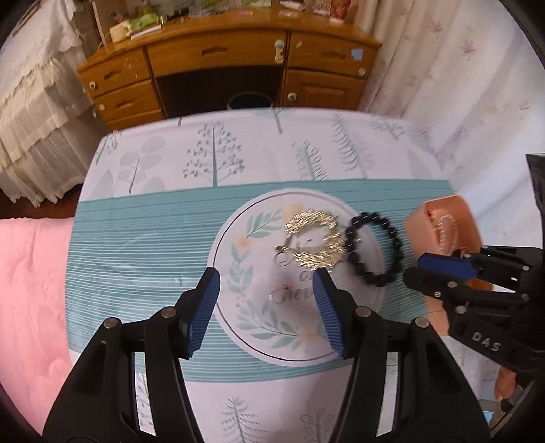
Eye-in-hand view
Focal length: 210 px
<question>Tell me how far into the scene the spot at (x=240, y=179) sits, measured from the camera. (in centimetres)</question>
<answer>26.5 cm.</answer>
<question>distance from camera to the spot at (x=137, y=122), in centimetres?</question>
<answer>75.9 cm.</answer>
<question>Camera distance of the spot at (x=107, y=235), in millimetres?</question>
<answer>222 mm.</answer>
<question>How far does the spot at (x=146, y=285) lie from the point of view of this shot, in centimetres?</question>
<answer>20.1 cm.</answer>
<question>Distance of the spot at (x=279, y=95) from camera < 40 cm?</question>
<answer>No.</answer>
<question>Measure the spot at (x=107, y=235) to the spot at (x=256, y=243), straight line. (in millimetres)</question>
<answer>205 mm.</answer>
